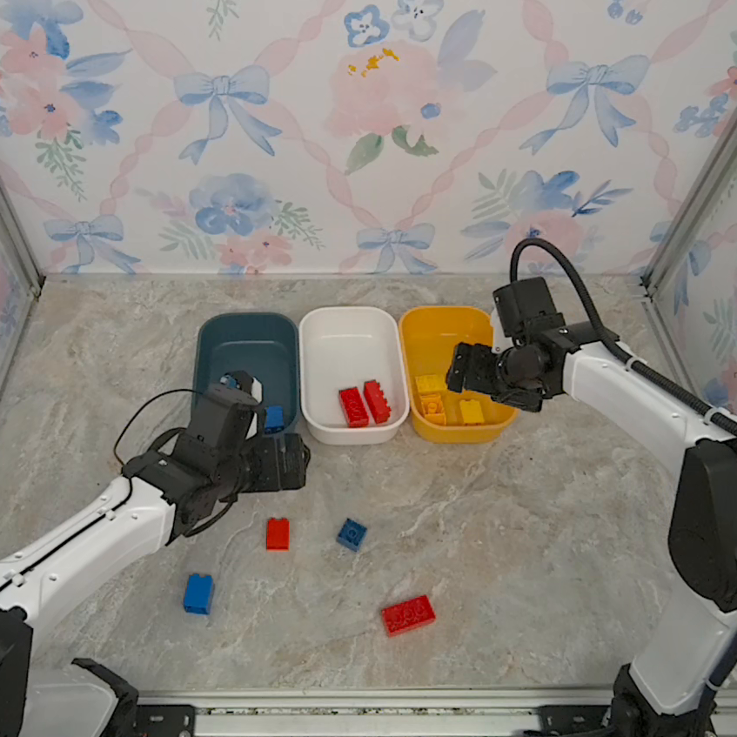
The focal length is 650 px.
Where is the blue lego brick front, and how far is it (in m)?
(198, 588), 0.853 m
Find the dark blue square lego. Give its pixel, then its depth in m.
(351, 532), 0.899 m
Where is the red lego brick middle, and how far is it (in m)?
(381, 409), 1.024 m
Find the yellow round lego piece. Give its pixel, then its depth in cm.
(431, 404), 100.6 cm
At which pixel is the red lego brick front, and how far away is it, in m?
(402, 618), 0.832 m
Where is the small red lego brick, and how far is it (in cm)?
(278, 530), 91.5 cm
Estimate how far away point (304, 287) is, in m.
1.22
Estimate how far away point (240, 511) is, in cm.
93.7
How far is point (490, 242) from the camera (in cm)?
121.2
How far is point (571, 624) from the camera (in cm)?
84.3
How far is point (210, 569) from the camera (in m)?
0.89
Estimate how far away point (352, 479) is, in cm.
97.5
